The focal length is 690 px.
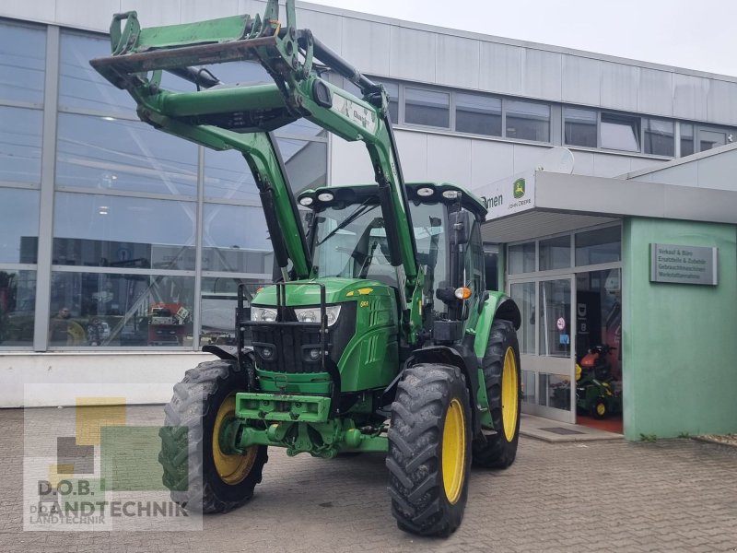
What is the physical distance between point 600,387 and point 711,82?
31.7 ft

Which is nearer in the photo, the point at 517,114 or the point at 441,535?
the point at 441,535

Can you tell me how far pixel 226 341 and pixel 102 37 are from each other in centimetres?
766

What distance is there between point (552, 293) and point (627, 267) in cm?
191

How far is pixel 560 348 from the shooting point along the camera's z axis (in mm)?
10227

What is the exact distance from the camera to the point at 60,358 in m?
11.0

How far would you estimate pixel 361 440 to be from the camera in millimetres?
5141

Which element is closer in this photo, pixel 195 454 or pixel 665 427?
pixel 195 454

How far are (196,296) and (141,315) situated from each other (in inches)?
38.6

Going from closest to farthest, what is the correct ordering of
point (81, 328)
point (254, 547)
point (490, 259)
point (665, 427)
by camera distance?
1. point (254, 547)
2. point (665, 427)
3. point (81, 328)
4. point (490, 259)

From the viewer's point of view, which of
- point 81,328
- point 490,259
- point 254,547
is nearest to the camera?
point 254,547

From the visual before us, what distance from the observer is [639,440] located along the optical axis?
867 centimetres

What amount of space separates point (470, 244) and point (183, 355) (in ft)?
22.1

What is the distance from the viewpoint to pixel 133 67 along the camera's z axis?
14.4 ft

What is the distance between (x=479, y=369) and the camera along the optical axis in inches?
251

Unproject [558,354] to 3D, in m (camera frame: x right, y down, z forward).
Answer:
(2.84, 1.16, 10.26)

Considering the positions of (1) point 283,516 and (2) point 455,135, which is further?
(2) point 455,135

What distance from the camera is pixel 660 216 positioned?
8.86 m

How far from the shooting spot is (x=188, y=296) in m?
12.1

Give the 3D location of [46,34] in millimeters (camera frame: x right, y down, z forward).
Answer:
(-5383, -4043, 11500)

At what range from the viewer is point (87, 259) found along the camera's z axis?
11523mm

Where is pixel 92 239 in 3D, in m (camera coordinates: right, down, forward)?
(-4.64, -0.63, 11.56)

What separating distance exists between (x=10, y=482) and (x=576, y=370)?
7418 mm
